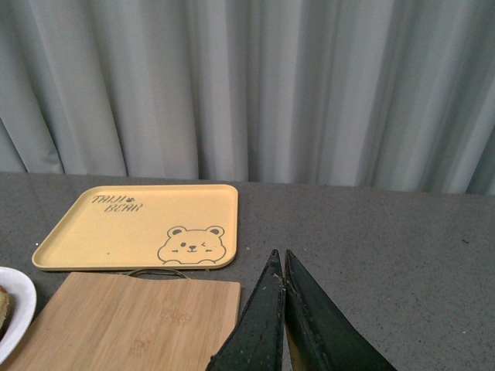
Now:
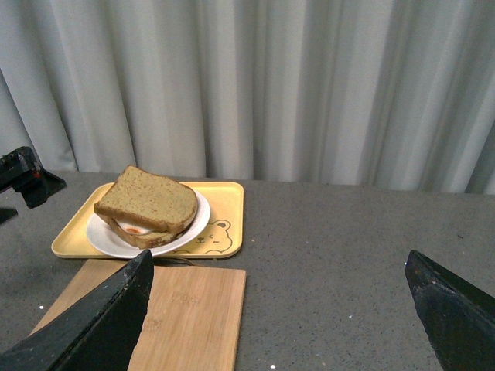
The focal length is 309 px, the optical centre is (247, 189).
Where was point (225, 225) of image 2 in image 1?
[218, 231]
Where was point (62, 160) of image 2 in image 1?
[46, 162]
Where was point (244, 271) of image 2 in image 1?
[238, 284]
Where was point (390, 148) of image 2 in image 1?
[390, 148]
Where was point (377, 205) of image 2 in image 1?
[377, 208]
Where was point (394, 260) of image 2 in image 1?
[396, 269]
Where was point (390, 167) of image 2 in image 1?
[391, 167]
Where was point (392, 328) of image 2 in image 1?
[397, 344]
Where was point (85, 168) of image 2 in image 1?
[71, 171]
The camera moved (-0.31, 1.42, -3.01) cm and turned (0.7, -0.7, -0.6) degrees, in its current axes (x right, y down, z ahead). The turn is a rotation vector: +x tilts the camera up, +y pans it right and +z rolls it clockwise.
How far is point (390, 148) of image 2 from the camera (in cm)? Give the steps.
In image 1: (390, 148)
Lens distortion: small
With the camera's turn undone = (390, 148) rotated by (-0.7, 0.7, 0.6) degrees = (395, 153)
Disparity in x = 395 - 390 = 5 px, too small to triangulate
Depth by eye: about 68.2 cm
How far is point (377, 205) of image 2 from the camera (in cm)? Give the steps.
In image 1: (377, 208)
Lens distortion: small
With the camera's turn undone = (377, 208) rotated by (-0.7, 0.7, 0.6) degrees = (381, 213)
Disparity in y = 213 - 205 = 8 px, too small to triangulate
Depth by eye: about 62.2 cm
